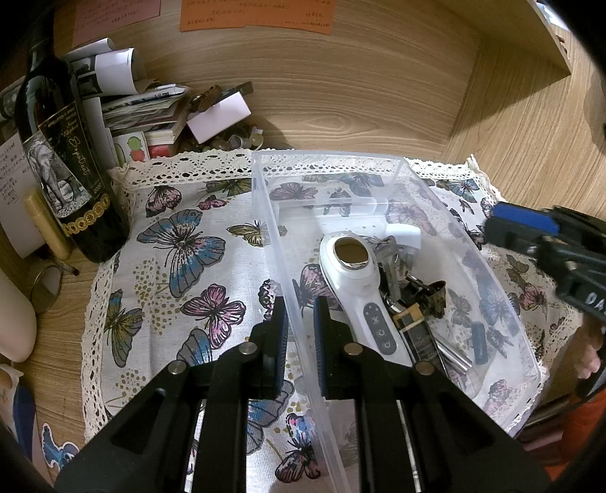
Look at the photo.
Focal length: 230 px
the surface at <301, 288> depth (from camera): 0.19 m
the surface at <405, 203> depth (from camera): 0.23 m
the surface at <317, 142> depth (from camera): 0.37 m
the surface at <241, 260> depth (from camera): 0.20 m
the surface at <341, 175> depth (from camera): 0.23 m
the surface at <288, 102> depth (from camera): 0.30 m
